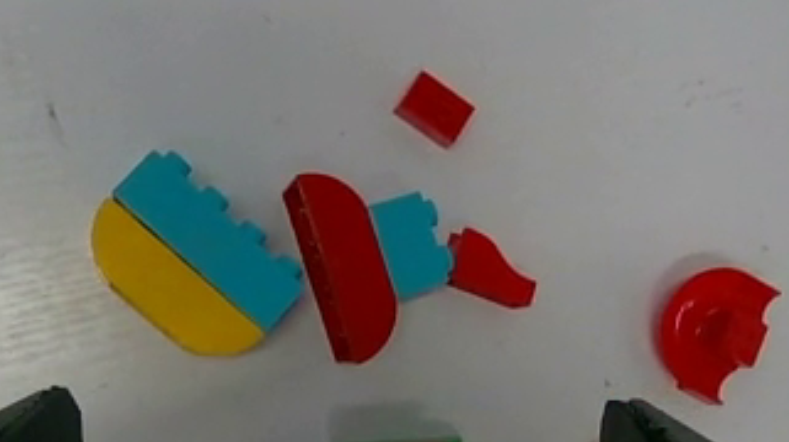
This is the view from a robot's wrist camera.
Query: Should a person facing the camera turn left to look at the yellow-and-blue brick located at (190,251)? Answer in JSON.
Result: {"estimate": "no"}
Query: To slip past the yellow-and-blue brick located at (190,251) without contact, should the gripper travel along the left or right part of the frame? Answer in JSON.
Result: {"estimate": "right"}
